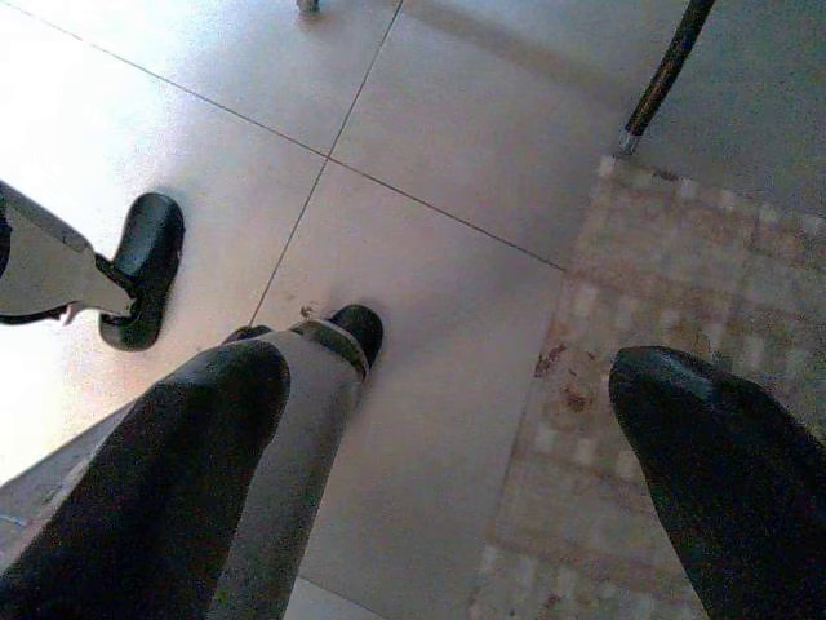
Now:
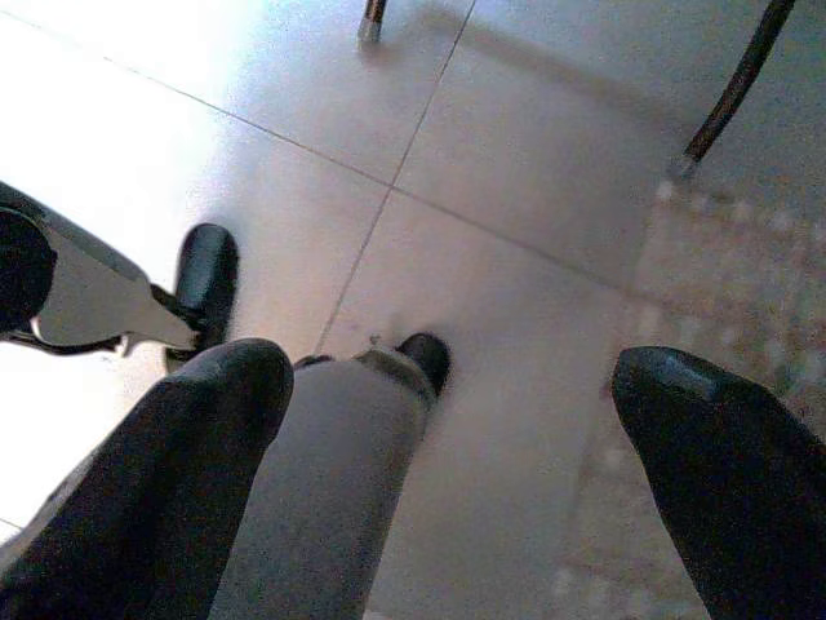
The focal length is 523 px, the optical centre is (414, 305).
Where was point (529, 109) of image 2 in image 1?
[470, 80]
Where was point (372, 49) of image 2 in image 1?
[312, 17]
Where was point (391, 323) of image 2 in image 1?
[325, 294]
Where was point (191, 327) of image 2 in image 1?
[129, 294]
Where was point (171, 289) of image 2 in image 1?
[112, 258]
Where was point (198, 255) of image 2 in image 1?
[141, 224]
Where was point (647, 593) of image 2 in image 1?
[575, 573]
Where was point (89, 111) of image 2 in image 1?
[33, 76]
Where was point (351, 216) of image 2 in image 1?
[288, 186]
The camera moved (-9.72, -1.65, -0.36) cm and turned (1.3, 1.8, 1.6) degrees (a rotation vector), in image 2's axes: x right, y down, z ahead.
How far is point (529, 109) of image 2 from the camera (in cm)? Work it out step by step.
Match in image 1: (470, 80)
Lens distortion: small
With the camera's turn undone = (470, 80) rotated by (-1.3, -1.8, -1.6) degrees = (447, 93)
Parallax in x = 447 − 529 = -82 px
Pixels from centre = 447 − 414 = 33 px
Depth = (focal length × move right − pixels from centre × move ahead) ÷ parallax = (523 × (-9.72) − 33 × (-0.36)) ÷ (-82) = (-5083.56 − (-11.88)) ÷ (-82) = -5071.68 ÷ (-82) = 61.8 cm
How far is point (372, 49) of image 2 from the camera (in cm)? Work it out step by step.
Match in image 1: (312, 17)
Lens distortion: small
With the camera's turn undone = (312, 17) rotated by (-1.3, -1.8, -1.6) degrees = (288, 34)
Parallax in x = 288 − 372 = -84 px
Pixels from centre = 288 − 414 = -126 px
Depth = (focal length × move right − pixels from centre × move ahead) ÷ parallax = (523 × (-9.72) − (-126) × (-0.36)) ÷ (-84) = (-5083.56 − 45.36) ÷ (-84) = -5128.92 ÷ (-84) = 61.1 cm
